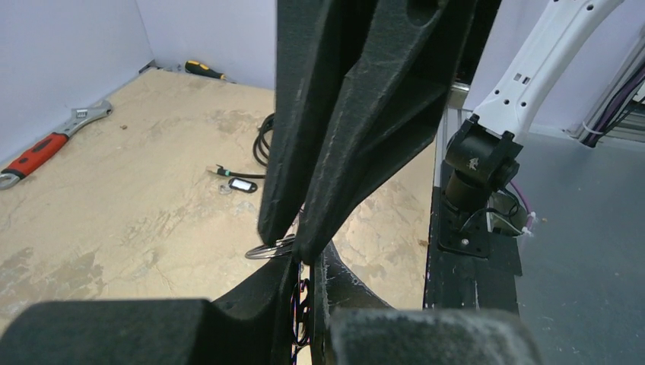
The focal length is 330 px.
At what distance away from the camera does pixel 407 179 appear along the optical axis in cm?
56.6

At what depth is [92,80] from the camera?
27.83 inches

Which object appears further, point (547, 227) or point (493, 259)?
point (547, 227)

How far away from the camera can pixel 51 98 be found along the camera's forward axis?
24.94 inches

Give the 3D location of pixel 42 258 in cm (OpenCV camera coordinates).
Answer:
(-37.4, 9.6, 42.3)

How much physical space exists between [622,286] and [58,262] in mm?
738

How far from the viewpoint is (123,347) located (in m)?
0.03

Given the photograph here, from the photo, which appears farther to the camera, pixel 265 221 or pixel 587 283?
pixel 587 283

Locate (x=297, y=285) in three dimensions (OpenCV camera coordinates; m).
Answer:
(-0.010, 0.033, 0.107)

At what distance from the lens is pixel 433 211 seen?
51.3 cm

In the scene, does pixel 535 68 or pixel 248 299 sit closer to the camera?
pixel 248 299

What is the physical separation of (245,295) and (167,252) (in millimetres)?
412

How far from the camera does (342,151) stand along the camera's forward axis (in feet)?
0.30

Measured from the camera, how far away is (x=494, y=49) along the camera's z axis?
2.027 ft

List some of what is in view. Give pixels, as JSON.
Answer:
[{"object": "keyring", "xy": [266, 250]}]

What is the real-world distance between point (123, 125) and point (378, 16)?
69.7cm

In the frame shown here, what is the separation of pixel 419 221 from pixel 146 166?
0.46 meters

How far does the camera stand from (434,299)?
409mm
